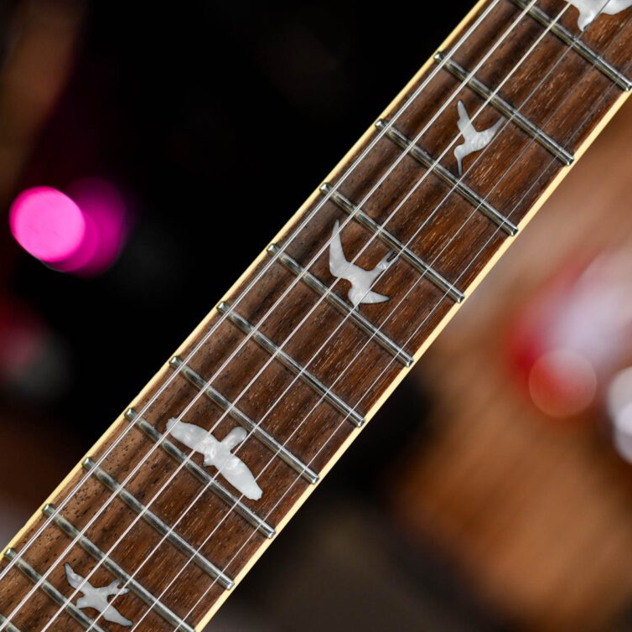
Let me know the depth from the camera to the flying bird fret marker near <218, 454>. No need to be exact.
31 centimetres, roughly.
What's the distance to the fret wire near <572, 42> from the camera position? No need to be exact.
Somewhere near 32 centimetres.
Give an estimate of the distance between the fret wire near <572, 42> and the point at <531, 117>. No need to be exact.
Just about 2 centimetres.
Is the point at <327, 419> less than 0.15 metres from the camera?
No
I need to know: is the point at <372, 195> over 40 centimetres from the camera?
No
